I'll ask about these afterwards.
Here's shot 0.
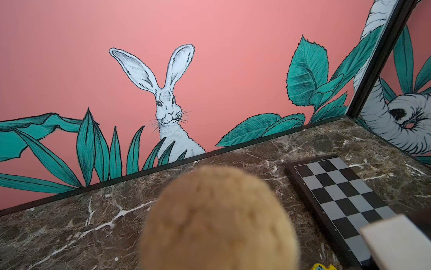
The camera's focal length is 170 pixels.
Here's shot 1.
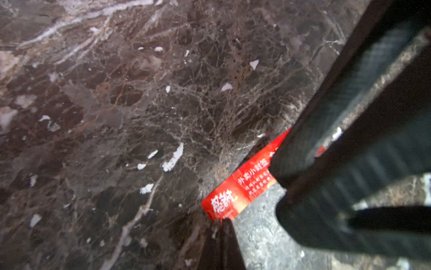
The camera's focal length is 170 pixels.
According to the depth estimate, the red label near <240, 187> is 11.0 centimeters from the camera.
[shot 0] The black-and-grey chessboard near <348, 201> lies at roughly 35.1 centimeters from the camera.
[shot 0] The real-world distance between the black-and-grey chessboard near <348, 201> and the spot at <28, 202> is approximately 74.4 centimeters.
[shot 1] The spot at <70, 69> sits 11.2 centimeters from the camera.
